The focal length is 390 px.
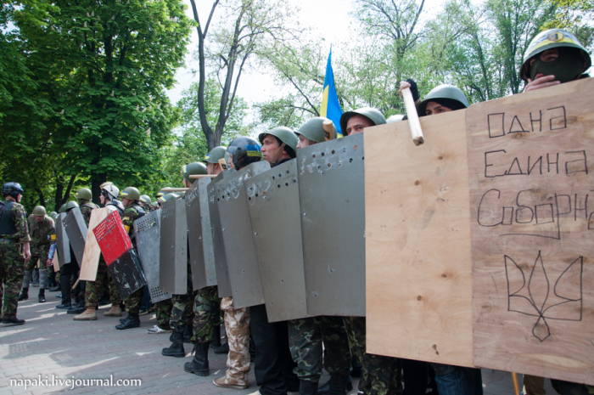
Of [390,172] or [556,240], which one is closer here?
[556,240]

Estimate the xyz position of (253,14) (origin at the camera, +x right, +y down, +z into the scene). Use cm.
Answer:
(-210, -876, 1888)

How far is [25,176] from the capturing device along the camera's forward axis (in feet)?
55.4

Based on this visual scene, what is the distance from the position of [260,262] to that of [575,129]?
2.06m

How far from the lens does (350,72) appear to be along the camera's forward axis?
19766 millimetres

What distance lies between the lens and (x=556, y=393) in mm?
3459

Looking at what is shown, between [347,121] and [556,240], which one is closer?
[556,240]

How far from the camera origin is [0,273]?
21.0 feet

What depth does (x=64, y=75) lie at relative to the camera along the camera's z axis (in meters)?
15.5

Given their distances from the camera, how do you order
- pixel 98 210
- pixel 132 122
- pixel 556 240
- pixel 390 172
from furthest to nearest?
1. pixel 132 122
2. pixel 98 210
3. pixel 390 172
4. pixel 556 240

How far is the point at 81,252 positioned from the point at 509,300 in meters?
7.59

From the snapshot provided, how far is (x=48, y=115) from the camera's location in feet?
46.9

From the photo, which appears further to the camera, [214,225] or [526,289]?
[214,225]

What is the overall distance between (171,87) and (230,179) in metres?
16.3

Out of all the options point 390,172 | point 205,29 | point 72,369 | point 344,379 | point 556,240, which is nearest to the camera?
point 556,240

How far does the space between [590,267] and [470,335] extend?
55 centimetres

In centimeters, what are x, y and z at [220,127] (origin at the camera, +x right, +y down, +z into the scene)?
(-356, -323, 1823)

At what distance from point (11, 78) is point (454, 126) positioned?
15.5 meters

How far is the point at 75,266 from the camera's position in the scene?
27.8 feet

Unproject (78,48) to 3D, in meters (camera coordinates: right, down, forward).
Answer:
(-8.38, -5.69, 15.08)

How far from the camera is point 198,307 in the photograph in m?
4.01

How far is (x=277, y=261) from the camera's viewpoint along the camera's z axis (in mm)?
2766

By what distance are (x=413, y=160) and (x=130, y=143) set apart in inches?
618
